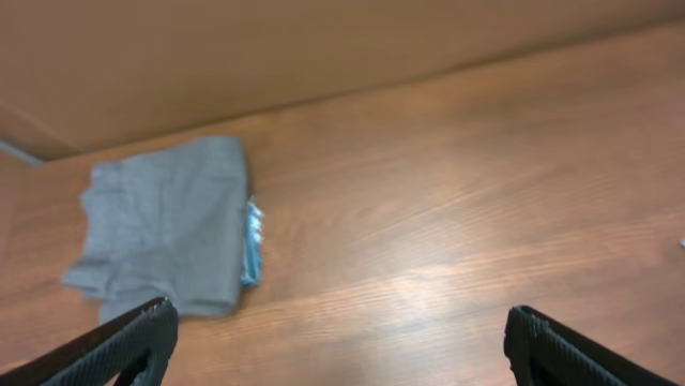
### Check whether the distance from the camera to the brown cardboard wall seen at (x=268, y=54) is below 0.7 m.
yep

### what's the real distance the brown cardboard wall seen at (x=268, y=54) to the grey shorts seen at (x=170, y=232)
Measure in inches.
about 12.9 in

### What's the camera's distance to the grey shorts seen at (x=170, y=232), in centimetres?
about 54.6 cm

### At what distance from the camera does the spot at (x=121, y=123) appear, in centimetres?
about 65.9 cm

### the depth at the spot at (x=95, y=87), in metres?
about 0.566 m

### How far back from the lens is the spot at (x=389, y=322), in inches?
about 20.4 in

